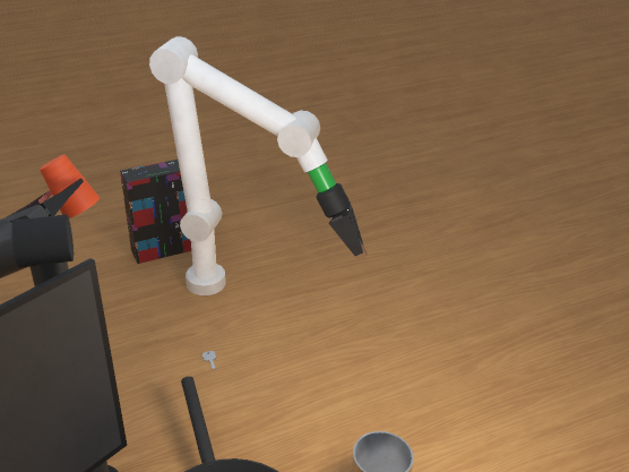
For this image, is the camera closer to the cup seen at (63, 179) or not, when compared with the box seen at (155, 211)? Yes.
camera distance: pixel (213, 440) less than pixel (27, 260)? No.
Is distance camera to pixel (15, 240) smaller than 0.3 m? No.
